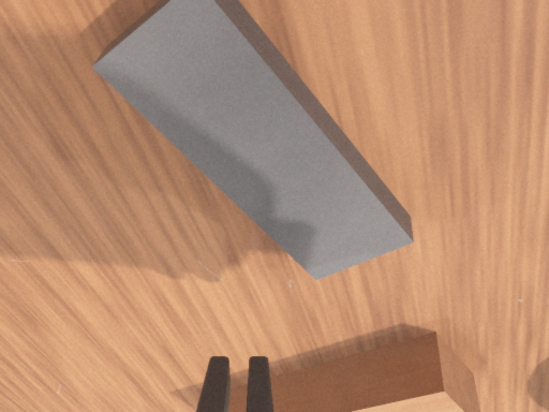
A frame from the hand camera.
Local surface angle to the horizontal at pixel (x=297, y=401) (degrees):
90
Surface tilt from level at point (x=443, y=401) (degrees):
0
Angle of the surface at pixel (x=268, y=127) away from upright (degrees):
90
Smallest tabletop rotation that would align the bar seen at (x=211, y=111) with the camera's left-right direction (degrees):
52
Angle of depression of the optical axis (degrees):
46
